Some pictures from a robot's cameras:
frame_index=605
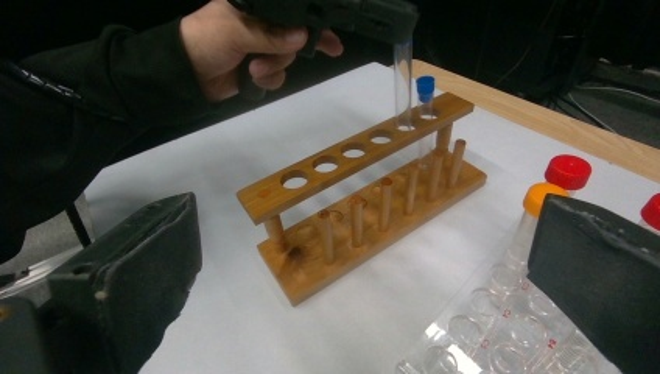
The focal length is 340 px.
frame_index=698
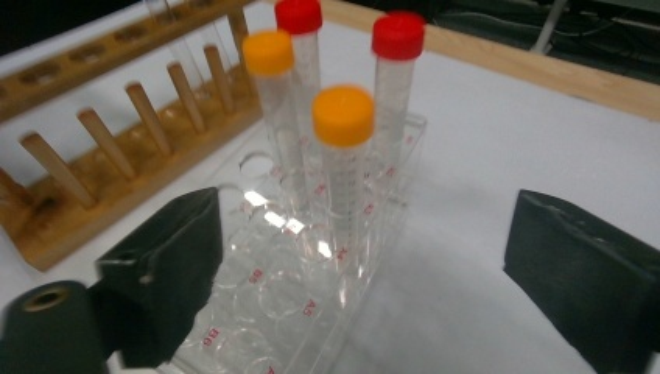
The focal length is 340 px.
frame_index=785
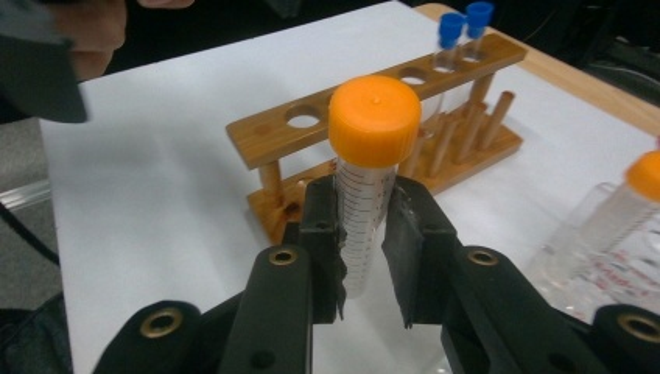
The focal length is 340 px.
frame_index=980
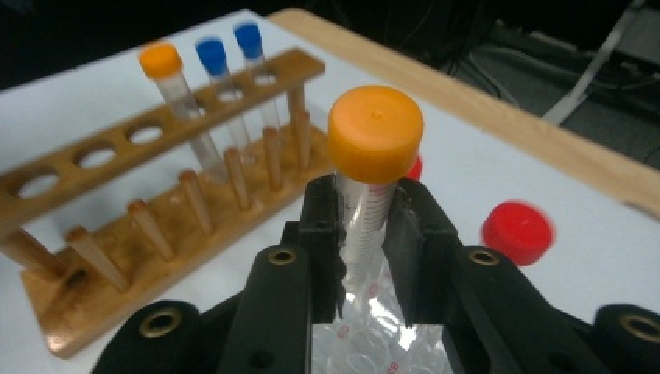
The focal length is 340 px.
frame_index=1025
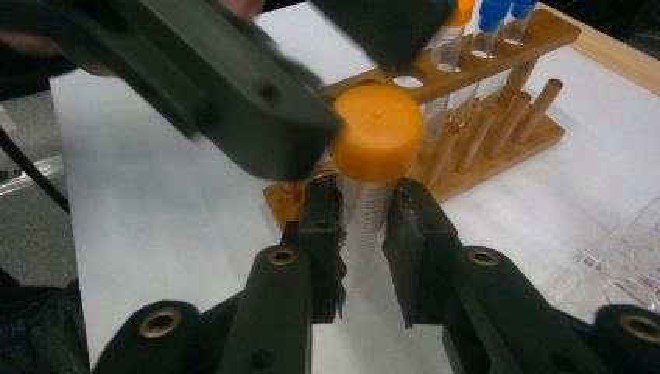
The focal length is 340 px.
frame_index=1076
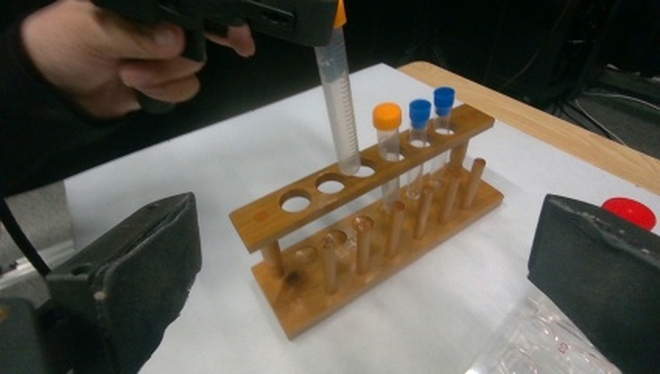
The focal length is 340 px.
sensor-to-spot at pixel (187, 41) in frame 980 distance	46 cm
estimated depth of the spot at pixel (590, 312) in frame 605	7 cm
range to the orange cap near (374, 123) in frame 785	6 cm
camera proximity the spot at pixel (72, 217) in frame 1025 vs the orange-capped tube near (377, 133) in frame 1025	The orange-capped tube near (377, 133) in frame 1025
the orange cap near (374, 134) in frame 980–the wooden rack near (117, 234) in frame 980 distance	24 cm
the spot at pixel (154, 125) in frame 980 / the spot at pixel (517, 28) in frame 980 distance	214 cm
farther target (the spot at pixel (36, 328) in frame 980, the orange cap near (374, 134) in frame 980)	The spot at pixel (36, 328) in frame 980
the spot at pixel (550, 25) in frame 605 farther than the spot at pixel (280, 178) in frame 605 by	104 cm
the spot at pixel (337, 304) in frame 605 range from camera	28 cm
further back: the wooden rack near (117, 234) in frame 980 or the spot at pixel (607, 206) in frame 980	The spot at pixel (607, 206) in frame 980
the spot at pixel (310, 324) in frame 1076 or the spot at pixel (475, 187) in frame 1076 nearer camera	The spot at pixel (310, 324) in frame 1076
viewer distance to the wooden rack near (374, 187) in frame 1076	25 cm
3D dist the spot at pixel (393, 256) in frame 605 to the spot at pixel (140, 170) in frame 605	35 cm
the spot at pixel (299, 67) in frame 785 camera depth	41 cm
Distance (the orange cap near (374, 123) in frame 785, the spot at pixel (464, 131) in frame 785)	22 cm
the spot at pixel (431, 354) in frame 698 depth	17 cm
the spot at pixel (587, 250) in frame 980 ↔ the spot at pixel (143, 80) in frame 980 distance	47 cm
